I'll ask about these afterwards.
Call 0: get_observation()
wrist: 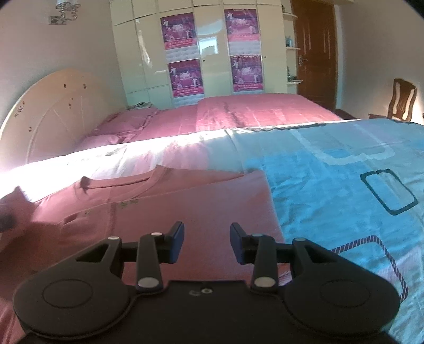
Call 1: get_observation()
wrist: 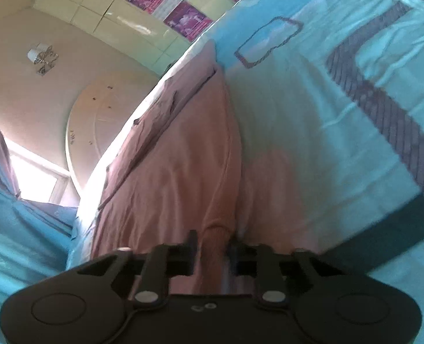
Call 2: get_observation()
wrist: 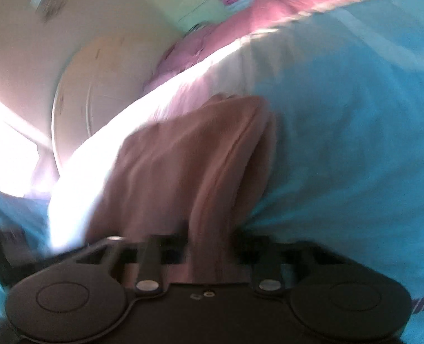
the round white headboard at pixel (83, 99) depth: 104.5 centimetres
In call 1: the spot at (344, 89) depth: 14.7 centimetres
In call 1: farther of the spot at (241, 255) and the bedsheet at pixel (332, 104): the bedsheet at pixel (332, 104)
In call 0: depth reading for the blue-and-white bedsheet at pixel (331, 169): 33.6 centimetres
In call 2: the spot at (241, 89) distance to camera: 23.3 centimetres
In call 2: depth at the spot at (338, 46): 16.3 centimetres
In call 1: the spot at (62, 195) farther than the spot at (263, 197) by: 95.6 centimetres
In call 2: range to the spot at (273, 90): 19.7 centimetres
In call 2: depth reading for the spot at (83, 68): 105.3 centimetres
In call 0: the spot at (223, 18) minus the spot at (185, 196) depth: 146.7 centimetres
